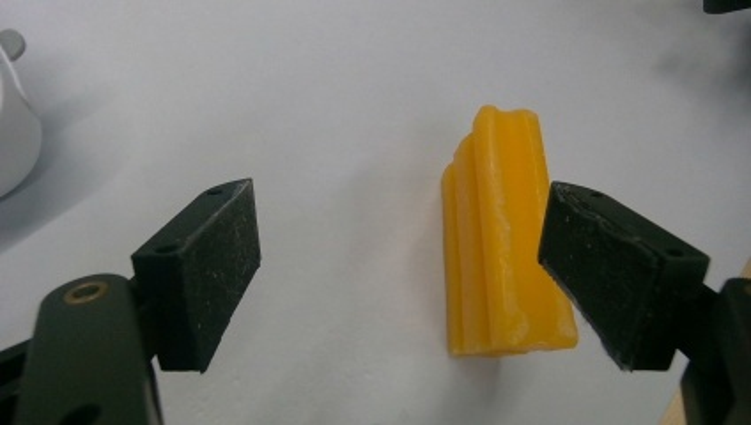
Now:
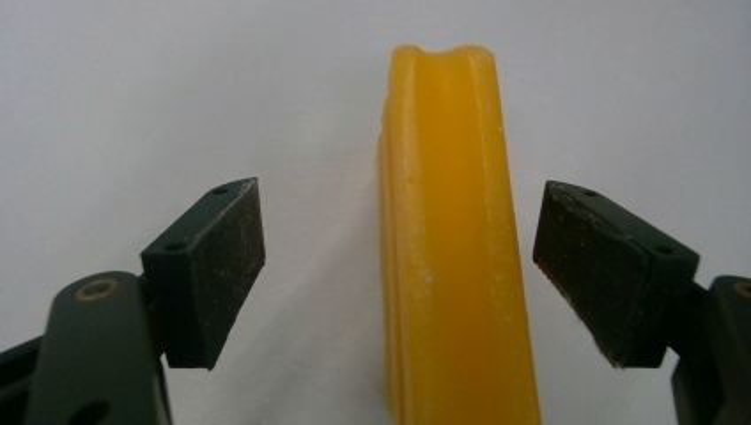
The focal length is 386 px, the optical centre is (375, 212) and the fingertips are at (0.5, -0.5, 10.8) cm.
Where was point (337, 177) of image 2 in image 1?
[412, 194]
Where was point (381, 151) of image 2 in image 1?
[453, 175]
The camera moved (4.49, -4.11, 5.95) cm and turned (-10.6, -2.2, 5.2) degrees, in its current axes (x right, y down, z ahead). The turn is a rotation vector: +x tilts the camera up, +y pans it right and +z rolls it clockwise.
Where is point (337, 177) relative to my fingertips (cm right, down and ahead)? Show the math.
Match in image 1: (412, 194)
Lens distortion: small
Corrected for the turn = (412, 194) rotated by (10.6, 2.2, -5.2) degrees = (423, 117)
Shift in x = 423 - 337 = 86 px
Pixels from centre = 423 - 375 = 48 px
Depth = (focal length * move right - pixels from centre * move ahead) / shift = (386 * 4.49 - 48 * 5.95) / 86 = (1733.14 - 285.6) / 86 = 1447.54 / 86 = 16.8 cm
Right of the camera = (x - centre x) * depth / focal length = (337 - 375) * 16.8 / 386 = -1.7 cm
Down from the camera = (y - centre y) * depth / focal length = (177 - 212) * 16.8 / 386 = -1.5 cm
From the fingertips = (right, down, depth) - fingertips = (-1.7, -1.5, 16.8) - (0.5, -0.5, 10.8) = (-2.2, -1.0, 6.0) cm
Would closing now pinch that exact spot? no
